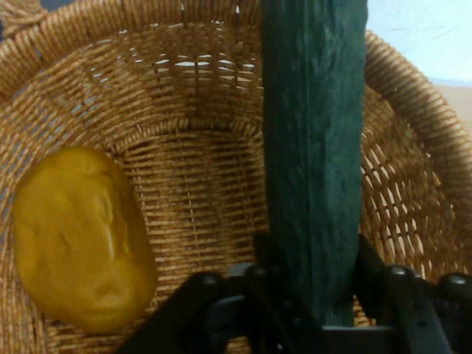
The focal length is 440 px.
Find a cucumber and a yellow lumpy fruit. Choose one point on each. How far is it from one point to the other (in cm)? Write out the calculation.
Cucumber: at (313, 147), depth: about 13.5 cm
Yellow lumpy fruit: at (81, 236), depth: about 20.1 cm
Difference across the image: about 10.0 cm
Depth difference = 20.1 - 13.5 = 6.6 cm
Straight-line distance = sqrt(difference across the image^2 + depth difference^2) = sqrt(10.0^2 + 6.6^2) = 12.0 cm
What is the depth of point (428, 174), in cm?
19.6
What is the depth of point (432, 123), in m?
0.18
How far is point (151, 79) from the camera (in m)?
0.24
